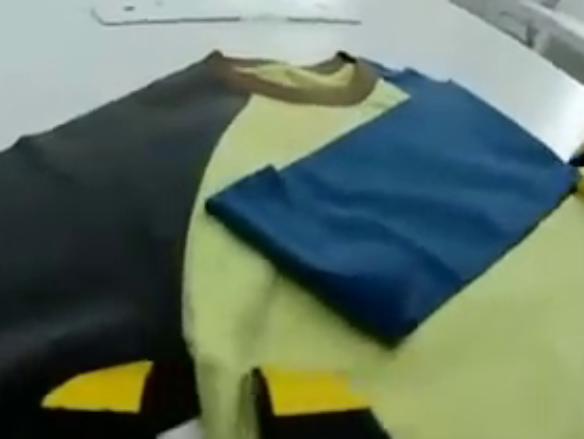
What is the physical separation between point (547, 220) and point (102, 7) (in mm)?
385

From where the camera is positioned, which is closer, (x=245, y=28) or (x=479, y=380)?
(x=479, y=380)

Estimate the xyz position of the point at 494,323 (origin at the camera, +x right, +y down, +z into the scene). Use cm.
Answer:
(9.1, 4.6, 17.9)

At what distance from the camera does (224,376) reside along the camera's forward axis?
5.04 inches

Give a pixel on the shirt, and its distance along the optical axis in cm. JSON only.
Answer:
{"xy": [34, 254], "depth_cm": 13.9}

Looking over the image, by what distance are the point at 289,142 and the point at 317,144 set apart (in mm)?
16

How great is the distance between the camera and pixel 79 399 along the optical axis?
0.303ft

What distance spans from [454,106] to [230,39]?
7.39 inches

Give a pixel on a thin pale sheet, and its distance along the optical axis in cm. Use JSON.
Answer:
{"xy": [224, 13], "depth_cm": 37.7}

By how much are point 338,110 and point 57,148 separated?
0.555 ft

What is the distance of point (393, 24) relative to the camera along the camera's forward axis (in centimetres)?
51.0

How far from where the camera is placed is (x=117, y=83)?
24.3 cm

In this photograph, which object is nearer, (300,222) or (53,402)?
(53,402)

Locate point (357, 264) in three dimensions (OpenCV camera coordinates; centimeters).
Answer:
(2.6, 1.8, 17.4)

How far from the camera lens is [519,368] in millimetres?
165

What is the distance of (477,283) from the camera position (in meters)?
0.19

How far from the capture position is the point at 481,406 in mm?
148

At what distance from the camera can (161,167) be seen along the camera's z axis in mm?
192

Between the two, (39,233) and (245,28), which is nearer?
(39,233)
